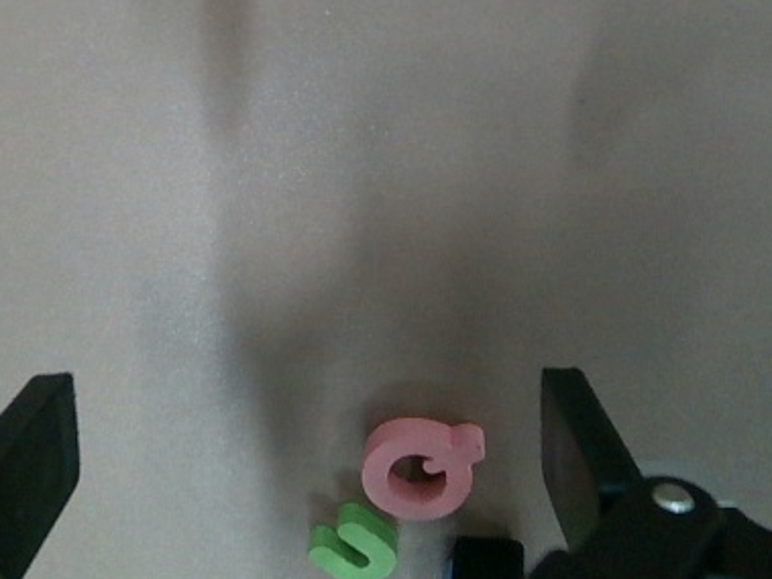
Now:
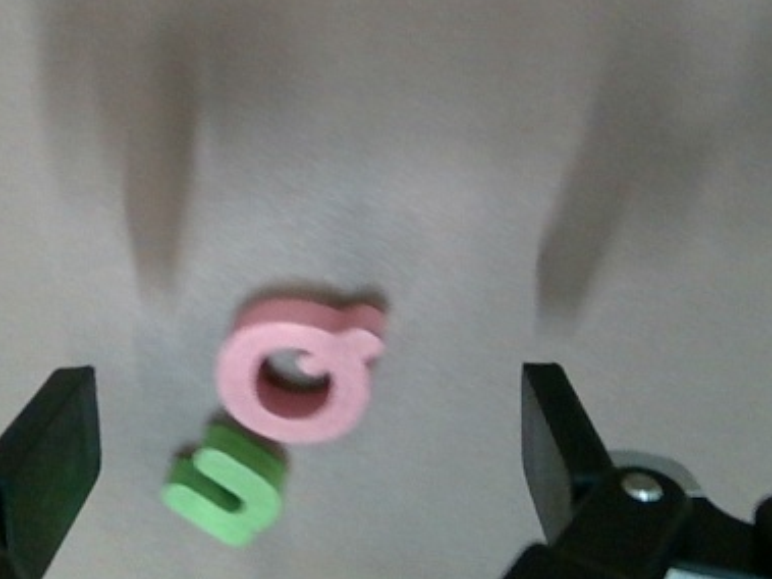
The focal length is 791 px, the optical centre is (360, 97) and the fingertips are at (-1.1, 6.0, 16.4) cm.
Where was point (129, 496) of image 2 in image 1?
[279, 553]
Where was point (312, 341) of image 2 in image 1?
[431, 449]
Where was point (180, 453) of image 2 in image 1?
[327, 525]
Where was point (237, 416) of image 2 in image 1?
[372, 500]
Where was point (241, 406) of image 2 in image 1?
[376, 493]
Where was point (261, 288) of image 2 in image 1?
[390, 404]
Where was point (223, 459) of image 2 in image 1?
[357, 529]
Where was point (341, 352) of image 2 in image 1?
[453, 458]
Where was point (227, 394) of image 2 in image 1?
[366, 485]
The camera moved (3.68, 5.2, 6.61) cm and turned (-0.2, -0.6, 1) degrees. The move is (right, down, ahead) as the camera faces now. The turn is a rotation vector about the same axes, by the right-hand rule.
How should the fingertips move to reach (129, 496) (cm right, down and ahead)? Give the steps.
Same point in image 1: (279, 553)
Lens distortion: small
Corrected for the turn = (279, 553) rotated by (0.2, 0.6, -1) degrees = (295, 550)
Shift in x = 295 - 129 = 166 px
Pixels from centre = 295 - 360 = -65 px
Depth = (focal length * move right - pixels from centre * move ahead) / shift = (791 * 3.68 - (-65) * 6.61) / 166 = (2910.88 - (-429.65)) / 166 = 3340.53 / 166 = 20.1 cm
Right of the camera ~ -5.9 cm
Down from the camera ~ 10.3 cm
From the fingertips = (right, down, depth) - fingertips = (-5.9, 10.3, 20.1) - (-1.1, 6.0, 16.4) = (-4.8, 4.3, 3.7) cm
If I closed now, would that point be between the fingertips? no
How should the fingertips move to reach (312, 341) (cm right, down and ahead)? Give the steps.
Same point in image 1: (431, 449)
Lens distortion: small
Corrected for the turn = (431, 449) rotated by (0.2, 0.6, -1) degrees = (445, 445)
Shift in x = 445 - 312 = 133 px
Pixels from centre = 445 - 360 = 85 px
Depth = (focal length * move right - pixels from centre * move ahead) / shift = (791 * 3.68 - 85 * 6.61) / 133 = (2910.88 - 561.85) / 133 = 2349.03 / 133 = 17.7 cm
Right of the camera = (x - centre x) * depth / focal length = (312 - 360) * 17.7 / 791 = -1.1 cm
Down from the camera = (y - centre y) * depth / focal length = (341 - 97) * 17.7 / 791 = 5.5 cm
From the fingertips = (right, down, depth) - fingertips = (-1.1, 5.5, 17.7) - (-1.1, 6.0, 16.4) = (0.0, -0.5, 1.3) cm
If I closed now, would that point be between the fingertips? maybe
